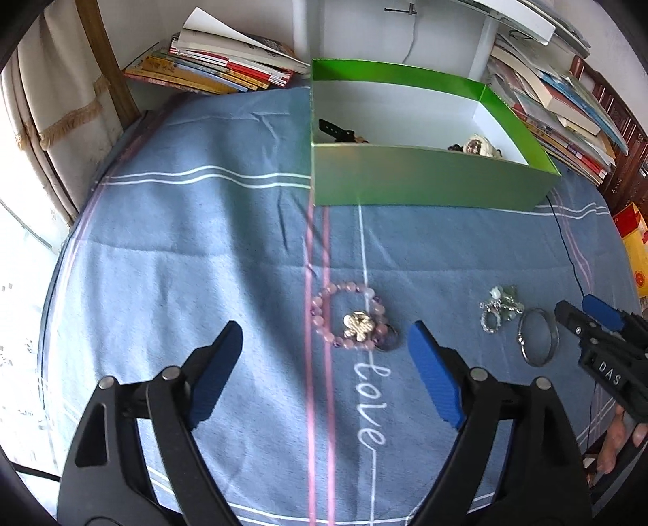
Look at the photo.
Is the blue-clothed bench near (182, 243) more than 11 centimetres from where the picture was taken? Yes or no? yes
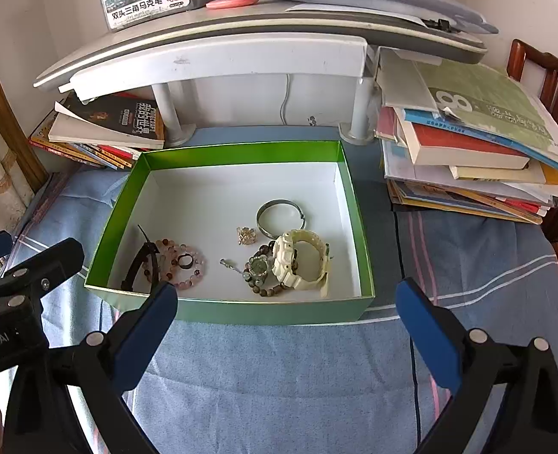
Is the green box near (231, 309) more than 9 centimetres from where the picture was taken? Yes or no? yes
